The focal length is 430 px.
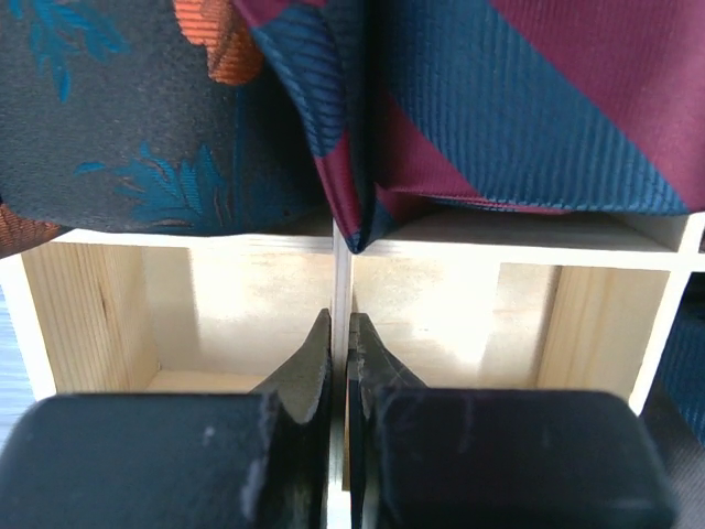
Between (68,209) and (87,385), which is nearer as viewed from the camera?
(68,209)

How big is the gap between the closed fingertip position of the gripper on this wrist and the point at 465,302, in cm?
4.8

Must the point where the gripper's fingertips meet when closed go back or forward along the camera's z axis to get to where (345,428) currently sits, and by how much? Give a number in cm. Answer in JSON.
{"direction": "back", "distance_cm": 3.8}

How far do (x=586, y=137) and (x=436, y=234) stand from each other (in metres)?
0.037

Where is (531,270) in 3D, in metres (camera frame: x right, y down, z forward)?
(0.066, 0.001, 0.160)

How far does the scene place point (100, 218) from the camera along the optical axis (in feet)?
0.211

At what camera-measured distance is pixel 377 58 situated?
0.068 m

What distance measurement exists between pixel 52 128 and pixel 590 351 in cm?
15.0

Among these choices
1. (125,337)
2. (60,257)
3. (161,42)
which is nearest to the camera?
(161,42)

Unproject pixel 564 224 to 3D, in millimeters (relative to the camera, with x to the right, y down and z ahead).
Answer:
(53, -11, 108)

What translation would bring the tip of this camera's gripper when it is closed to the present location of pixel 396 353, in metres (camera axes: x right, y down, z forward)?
(0.020, 0.016, 0.021)

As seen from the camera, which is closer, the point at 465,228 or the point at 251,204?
the point at 251,204

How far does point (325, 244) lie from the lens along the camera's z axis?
97 mm

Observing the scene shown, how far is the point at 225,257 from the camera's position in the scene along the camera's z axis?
163 millimetres

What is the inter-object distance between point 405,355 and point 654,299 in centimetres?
8.9

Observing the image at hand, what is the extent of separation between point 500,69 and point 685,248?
64 mm

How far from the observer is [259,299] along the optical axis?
0.551ft

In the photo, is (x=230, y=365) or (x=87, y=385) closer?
(x=87, y=385)

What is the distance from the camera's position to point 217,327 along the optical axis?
0.174 meters

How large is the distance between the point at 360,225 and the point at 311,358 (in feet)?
0.121

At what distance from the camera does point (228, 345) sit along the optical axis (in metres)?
0.178

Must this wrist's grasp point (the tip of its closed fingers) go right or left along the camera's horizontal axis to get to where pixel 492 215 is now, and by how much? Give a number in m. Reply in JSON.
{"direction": "right", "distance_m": 0.039}

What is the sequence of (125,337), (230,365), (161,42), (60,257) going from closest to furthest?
(161,42)
(60,257)
(125,337)
(230,365)

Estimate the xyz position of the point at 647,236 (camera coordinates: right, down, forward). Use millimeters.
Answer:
(70, -7, 102)

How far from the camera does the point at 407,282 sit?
0.158 m

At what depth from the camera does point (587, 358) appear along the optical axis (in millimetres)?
141
